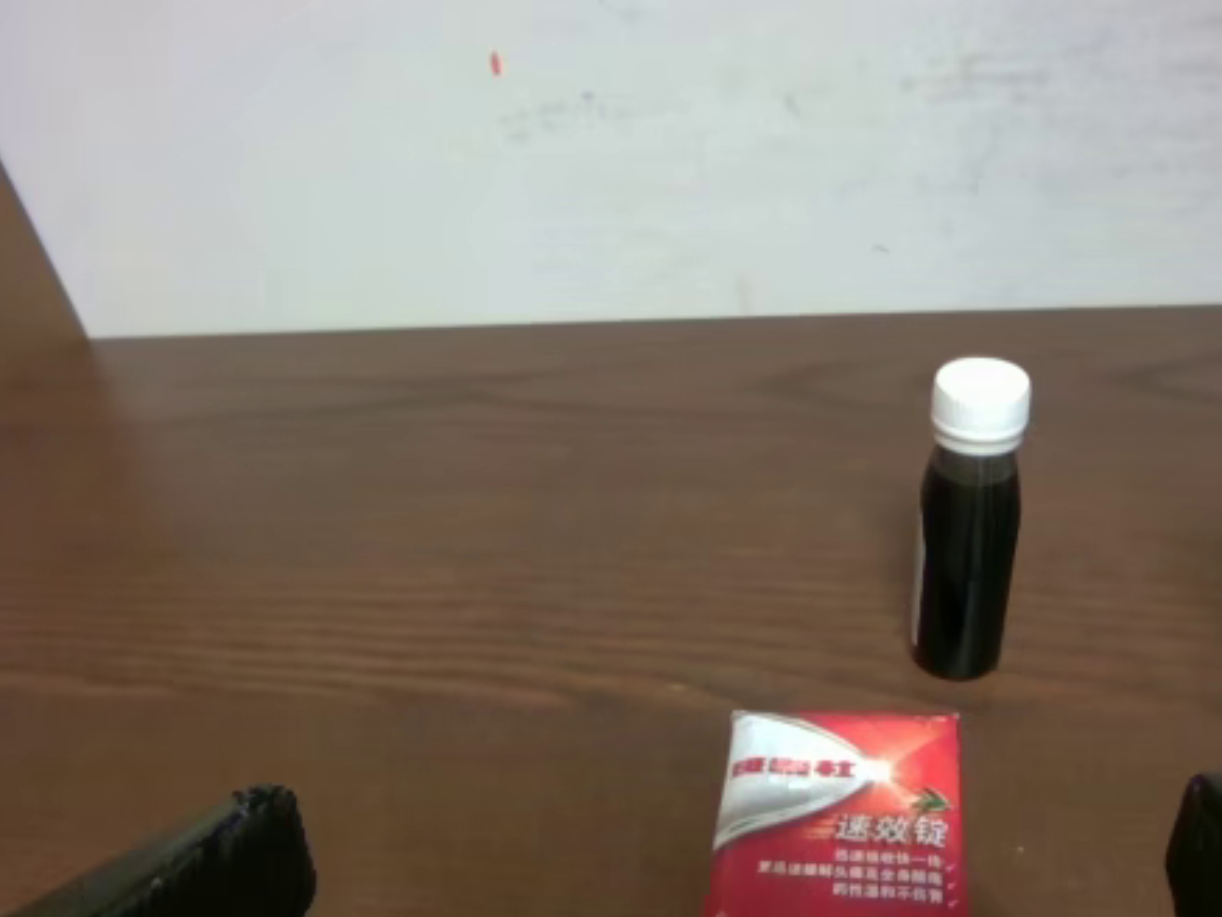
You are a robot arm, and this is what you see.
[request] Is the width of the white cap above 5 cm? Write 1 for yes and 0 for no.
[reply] 0
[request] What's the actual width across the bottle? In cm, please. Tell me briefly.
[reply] Approximately 3.1 cm.
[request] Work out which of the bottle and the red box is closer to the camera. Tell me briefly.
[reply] The closer one is the red box.
